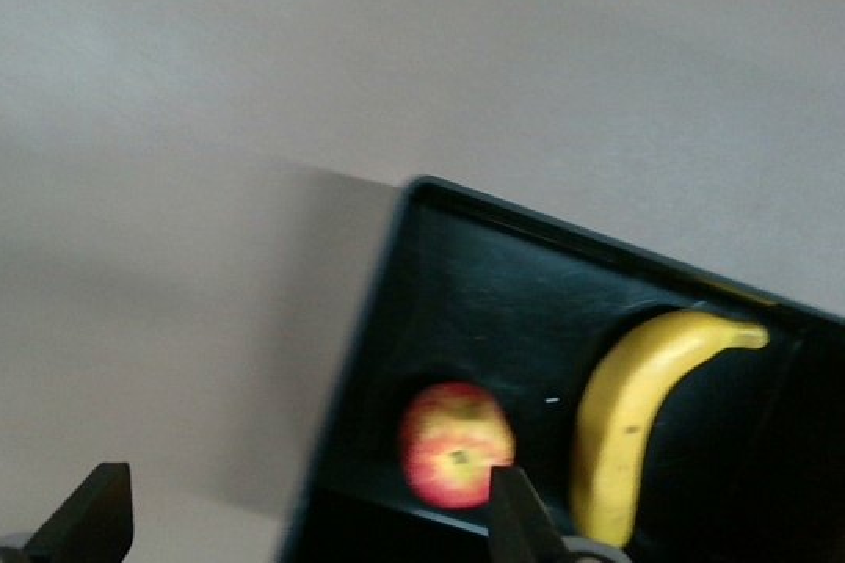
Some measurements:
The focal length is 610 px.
[request] How far does the banana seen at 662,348 lie from the point of view of this shot? Roughly is fine. Tell me briefly.
[reply] Roughly 15 inches.
[request] Say the depth of the apple seen at 456,435. Roughly is fine. Answer in a sentence.
[reply] That's 14 inches.
[request] Is the banana further left than the gripper is? (Y/N)
[reply] N
